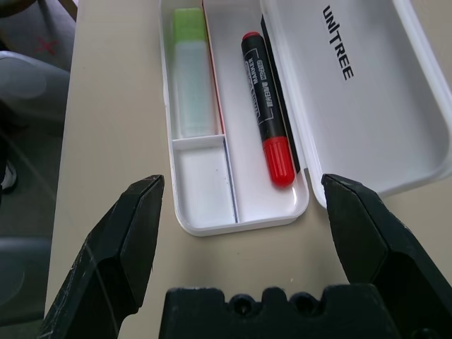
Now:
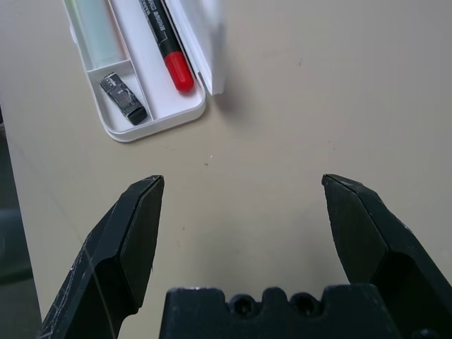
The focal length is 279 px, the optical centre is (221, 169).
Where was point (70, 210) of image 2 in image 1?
hidden
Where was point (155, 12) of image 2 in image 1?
[264, 82]
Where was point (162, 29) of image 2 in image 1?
[269, 105]
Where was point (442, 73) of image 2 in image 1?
out of view
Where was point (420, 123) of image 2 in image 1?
out of view
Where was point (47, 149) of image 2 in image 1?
hidden
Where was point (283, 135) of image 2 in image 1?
hidden
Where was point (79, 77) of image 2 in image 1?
[161, 143]
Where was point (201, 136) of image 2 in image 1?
[291, 249]
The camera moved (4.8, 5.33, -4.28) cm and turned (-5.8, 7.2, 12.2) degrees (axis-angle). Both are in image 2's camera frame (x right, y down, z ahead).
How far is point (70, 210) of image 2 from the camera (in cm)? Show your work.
Same point in image 1: hidden, so can't triangulate
Depth by eye ≈ 21.1 cm
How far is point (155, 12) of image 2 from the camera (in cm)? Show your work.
Same point in image 1: (264, 82)
Lens distortion: small
Without the rotation = (264, 82) rotated by (5.8, -7.2, -12.2) degrees = (207, 47)
Parallax in x = 207 - 155 = 52 px
Pixels from centre = 207 - 221 = -14 px
Depth = (focal length × move right - pixels from centre × move ahead) / parallax = (279 × 4.8 - (-14) × (-4.28)) / 52 = (1339.2 - 59.92) / 52 = 1279.28 / 52 = 24.6 cm
